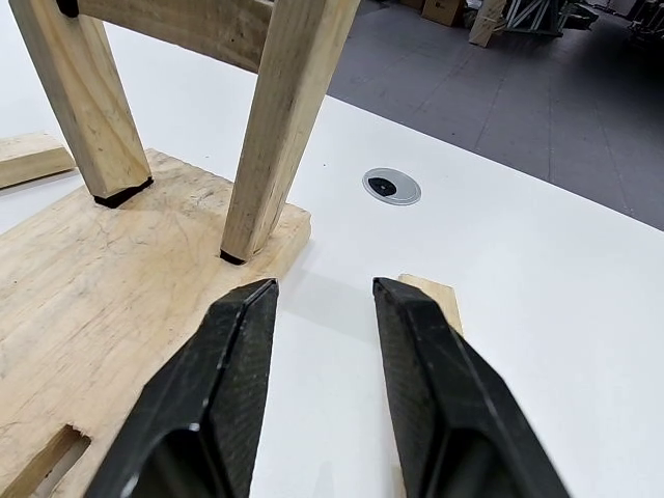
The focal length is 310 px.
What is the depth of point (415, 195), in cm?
30.2
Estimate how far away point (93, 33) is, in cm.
16.9
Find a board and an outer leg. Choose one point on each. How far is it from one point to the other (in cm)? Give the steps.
Board: pixel (107, 289), depth ≈ 16.6 cm
Outer leg: pixel (67, 47), depth ≈ 16.1 cm
Gap in the image plane ≈ 12.8 cm
Depth gap = 16.6 − 16.1 = 0.5 cm
Total distance = √(gap in the image plane² + depth gap²) = √(12.8² + 0.5²) = 12.8 cm
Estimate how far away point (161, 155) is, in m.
0.25
